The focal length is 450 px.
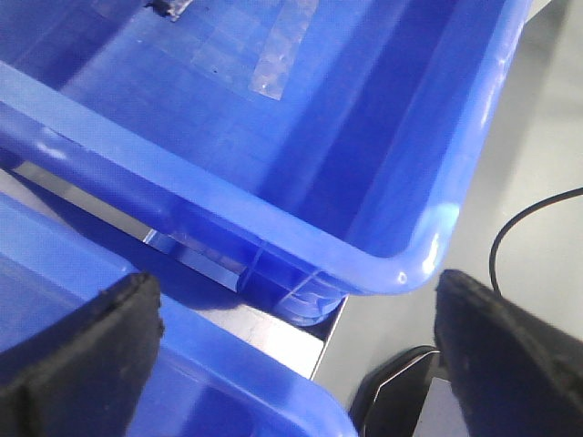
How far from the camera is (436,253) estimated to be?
0.191 m

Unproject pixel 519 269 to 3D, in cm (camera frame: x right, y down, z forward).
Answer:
(56.8, 17.4, 113.2)

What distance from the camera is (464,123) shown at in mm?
223

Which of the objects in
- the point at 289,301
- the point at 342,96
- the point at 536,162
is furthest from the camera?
the point at 536,162

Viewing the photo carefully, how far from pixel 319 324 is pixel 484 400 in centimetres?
24.2

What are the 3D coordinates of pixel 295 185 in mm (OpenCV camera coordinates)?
(3, -13, 384)

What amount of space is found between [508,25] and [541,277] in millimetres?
1053

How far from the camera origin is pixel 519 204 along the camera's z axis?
47.09 inches

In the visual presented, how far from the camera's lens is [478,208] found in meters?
1.179

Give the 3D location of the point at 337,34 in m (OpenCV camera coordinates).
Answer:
(0.047, -0.171, 0.464)

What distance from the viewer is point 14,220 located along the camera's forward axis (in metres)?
0.176

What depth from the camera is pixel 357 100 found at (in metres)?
0.431

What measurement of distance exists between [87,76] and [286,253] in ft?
0.969

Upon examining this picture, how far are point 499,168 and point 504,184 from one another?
1.83 inches

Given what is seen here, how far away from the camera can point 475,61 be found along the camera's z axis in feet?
0.841

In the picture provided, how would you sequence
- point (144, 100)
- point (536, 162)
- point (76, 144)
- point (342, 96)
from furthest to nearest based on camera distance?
point (536, 162) → point (342, 96) → point (144, 100) → point (76, 144)

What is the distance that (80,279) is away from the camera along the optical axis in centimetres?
17.1

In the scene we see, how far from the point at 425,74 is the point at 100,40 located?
0.310 meters

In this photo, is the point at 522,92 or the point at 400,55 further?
the point at 522,92

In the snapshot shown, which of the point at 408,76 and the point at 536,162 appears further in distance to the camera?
the point at 536,162

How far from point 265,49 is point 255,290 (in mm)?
246

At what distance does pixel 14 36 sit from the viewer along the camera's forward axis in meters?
0.379
